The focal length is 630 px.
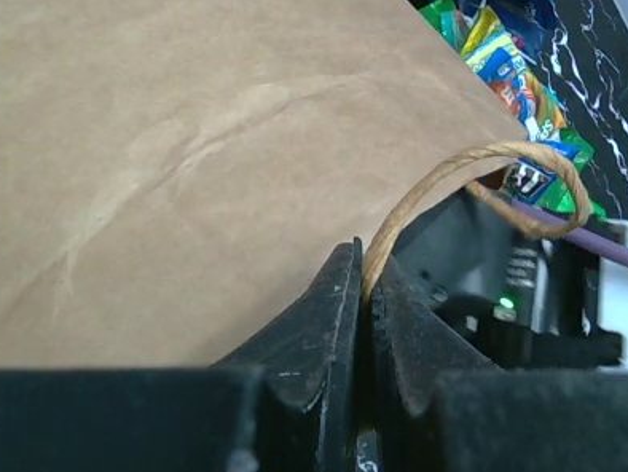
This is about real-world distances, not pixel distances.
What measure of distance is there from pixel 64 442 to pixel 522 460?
22 millimetres

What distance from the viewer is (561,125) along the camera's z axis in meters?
0.501

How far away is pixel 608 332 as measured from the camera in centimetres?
23.5

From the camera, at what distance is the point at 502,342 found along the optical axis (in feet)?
0.809

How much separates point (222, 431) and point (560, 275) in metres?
0.237

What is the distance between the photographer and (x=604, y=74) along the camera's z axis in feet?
2.059

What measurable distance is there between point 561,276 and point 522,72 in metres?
0.272

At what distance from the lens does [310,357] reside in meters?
0.084

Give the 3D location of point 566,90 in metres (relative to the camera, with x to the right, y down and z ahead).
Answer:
(0.254, -0.146, 0.597)

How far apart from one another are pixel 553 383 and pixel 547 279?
23.0 cm

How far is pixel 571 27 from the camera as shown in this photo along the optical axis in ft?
2.014

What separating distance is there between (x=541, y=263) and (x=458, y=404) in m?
0.232

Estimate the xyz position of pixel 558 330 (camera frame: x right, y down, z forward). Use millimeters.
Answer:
(97, 37, 243)

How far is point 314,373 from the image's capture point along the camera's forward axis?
7.7cm

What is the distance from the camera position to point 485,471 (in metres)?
0.030

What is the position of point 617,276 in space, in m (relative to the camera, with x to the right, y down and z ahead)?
(0.119, 0.016, 0.237)

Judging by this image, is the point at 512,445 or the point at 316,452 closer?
the point at 512,445

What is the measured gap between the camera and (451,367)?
79mm
